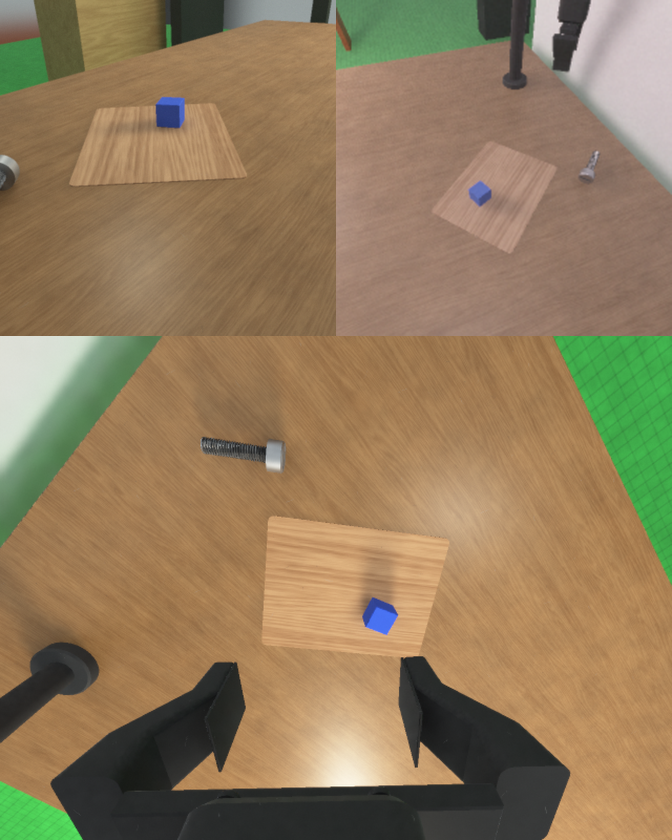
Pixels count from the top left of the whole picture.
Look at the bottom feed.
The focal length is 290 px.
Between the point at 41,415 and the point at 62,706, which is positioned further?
the point at 62,706

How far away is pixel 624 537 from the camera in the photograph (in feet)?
1.484

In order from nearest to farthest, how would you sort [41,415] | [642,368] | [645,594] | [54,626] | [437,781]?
[41,415], [54,626], [645,594], [437,781], [642,368]

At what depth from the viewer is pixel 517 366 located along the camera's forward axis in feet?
1.198

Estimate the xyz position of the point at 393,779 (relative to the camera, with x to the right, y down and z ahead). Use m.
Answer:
(0.121, 0.406, 0.622)

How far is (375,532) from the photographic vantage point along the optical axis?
43.0 centimetres

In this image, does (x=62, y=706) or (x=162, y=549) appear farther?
(x=62, y=706)

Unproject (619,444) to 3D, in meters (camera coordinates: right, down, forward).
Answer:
(0.965, -0.489, 1.001)

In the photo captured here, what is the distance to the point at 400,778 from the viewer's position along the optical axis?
0.622 meters

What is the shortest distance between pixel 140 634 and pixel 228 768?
0.327 m

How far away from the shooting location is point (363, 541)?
43.4 centimetres

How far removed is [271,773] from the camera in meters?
0.598

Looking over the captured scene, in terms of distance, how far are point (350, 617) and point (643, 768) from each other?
764 millimetres

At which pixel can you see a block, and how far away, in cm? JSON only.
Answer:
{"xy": [379, 615], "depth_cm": 43.7}

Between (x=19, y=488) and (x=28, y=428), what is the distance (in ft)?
0.412

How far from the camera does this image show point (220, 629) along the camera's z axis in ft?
1.561

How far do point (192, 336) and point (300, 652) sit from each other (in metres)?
0.444

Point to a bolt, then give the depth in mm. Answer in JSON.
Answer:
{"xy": [248, 452], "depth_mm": 361}

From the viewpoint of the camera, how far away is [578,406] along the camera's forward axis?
1.259 ft
